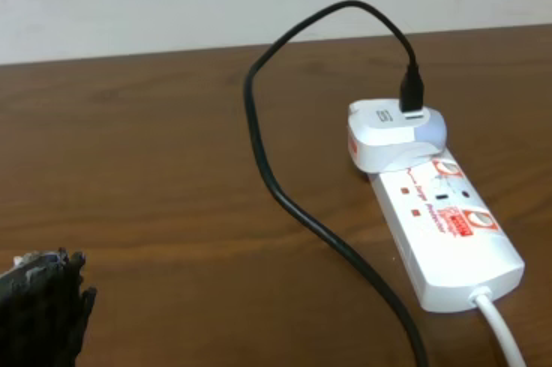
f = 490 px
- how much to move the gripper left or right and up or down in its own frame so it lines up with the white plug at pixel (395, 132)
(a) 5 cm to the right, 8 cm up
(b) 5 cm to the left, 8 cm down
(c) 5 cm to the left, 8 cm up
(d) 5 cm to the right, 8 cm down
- d
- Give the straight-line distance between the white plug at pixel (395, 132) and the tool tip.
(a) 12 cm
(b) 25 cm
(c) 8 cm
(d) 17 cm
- b
